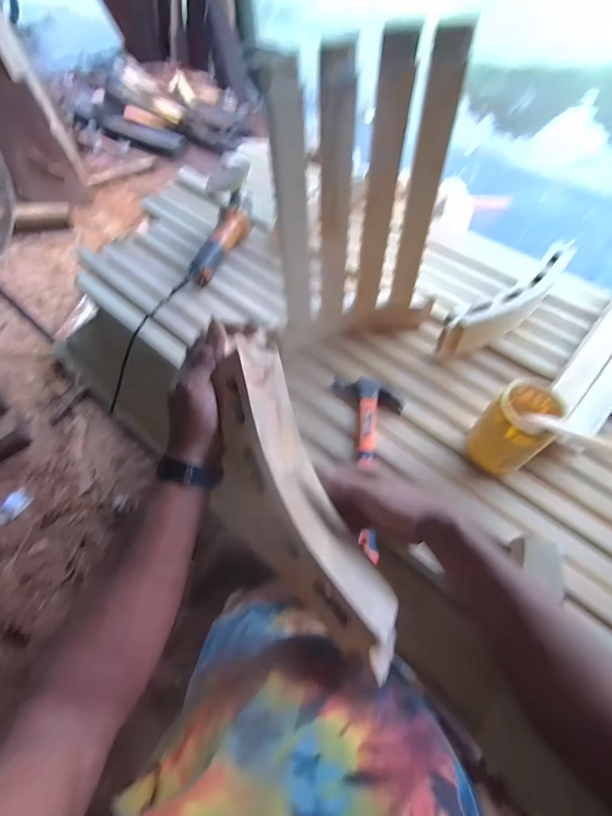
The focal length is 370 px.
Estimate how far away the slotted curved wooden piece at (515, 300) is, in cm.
70.9
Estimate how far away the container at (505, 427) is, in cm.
57.3
